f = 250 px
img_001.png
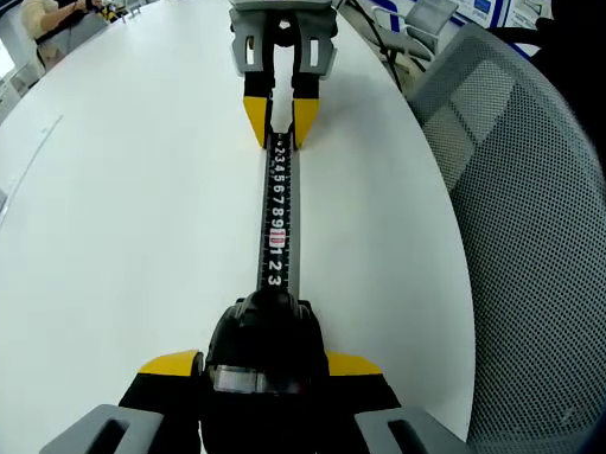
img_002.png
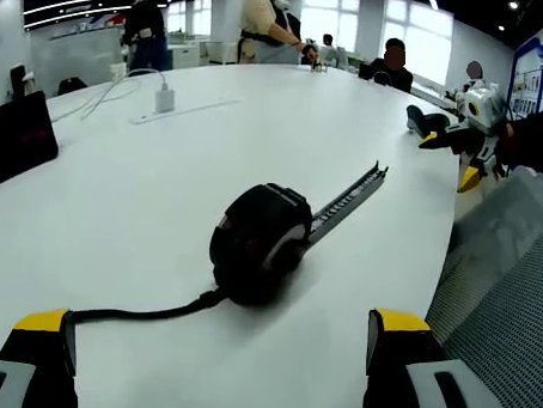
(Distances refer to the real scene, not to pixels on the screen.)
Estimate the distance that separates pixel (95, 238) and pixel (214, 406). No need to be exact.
distance from pixel (95, 238) to pixel (214, 406) is roughly 8 inches
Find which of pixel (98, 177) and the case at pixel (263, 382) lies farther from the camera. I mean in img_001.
Between pixel (98, 177) and the case at pixel (263, 382), the one lying at greater depth is pixel (98, 177).
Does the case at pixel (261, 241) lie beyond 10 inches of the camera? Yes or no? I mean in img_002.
no
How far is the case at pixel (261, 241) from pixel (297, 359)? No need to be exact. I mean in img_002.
In the real scene, the case at pixel (261, 241) and pixel (297, 359) are separated by 4 inches, point to point.
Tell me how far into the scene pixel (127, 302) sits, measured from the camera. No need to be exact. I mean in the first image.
From the lens, pixel (127, 302) is about 6 inches away.
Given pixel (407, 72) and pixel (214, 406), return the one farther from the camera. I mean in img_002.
When pixel (407, 72) and pixel (214, 406) are compared by camera distance, the farther is pixel (407, 72).
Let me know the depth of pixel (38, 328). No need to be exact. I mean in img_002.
In camera coordinates, pixel (38, 328) has a depth of 2 inches.
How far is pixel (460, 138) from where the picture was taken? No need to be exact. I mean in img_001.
The distance between the camera and pixel (460, 138) comes out to 9 inches.
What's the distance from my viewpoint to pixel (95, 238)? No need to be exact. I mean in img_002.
Pixel (95, 238) appears at a camera distance of 9 inches.
